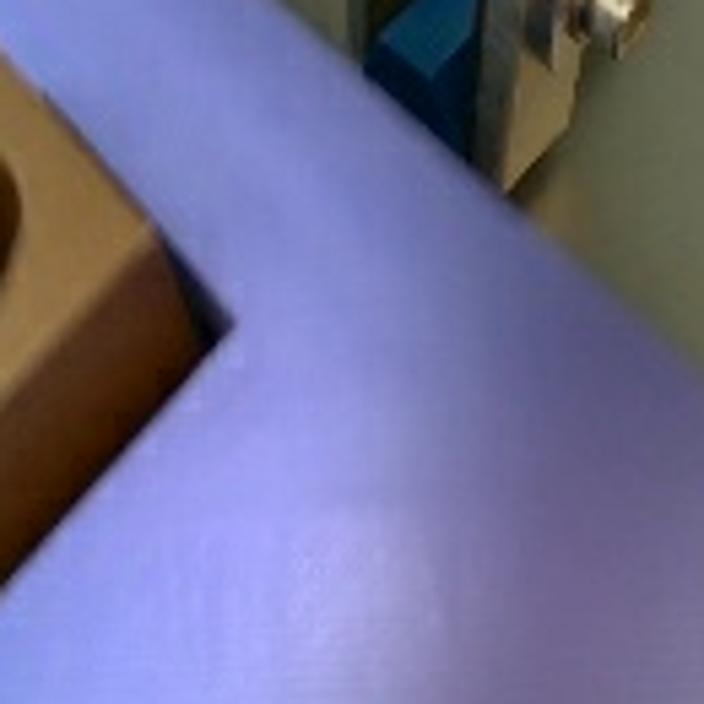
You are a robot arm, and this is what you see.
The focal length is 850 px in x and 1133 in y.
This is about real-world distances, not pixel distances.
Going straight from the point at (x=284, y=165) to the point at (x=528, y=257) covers 2.5 cm.
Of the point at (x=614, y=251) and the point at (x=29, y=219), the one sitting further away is the point at (x=614, y=251).
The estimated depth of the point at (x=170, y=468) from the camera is 7.2 cm.
